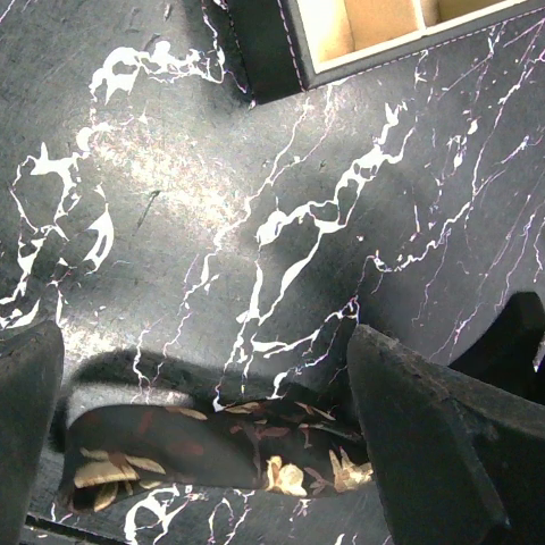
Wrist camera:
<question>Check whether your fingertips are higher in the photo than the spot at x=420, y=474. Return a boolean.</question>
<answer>True.</answer>
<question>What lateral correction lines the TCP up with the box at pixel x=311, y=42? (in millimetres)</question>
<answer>Maybe 43 millimetres right.</answer>
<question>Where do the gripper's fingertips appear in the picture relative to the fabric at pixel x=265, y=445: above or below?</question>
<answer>The gripper's fingertips appear above the fabric at pixel x=265, y=445 in the picture.</answer>
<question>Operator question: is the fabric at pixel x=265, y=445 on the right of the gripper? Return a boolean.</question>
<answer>True</answer>
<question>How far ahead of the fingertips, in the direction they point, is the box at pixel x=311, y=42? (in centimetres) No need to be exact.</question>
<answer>12 centimetres or so.</answer>
